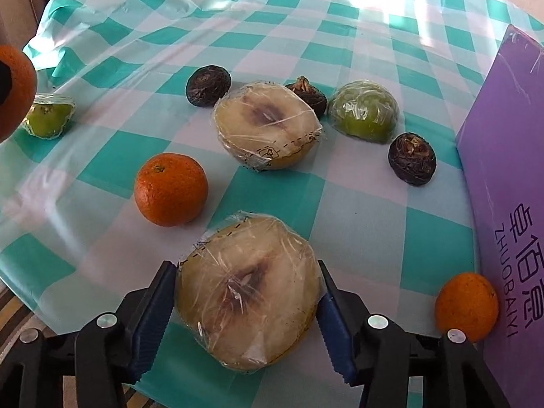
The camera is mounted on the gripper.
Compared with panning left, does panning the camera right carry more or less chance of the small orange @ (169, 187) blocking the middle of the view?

Less

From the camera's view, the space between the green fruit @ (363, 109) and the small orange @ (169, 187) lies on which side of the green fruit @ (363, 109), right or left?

Left

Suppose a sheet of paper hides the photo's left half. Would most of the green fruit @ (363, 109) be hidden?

No

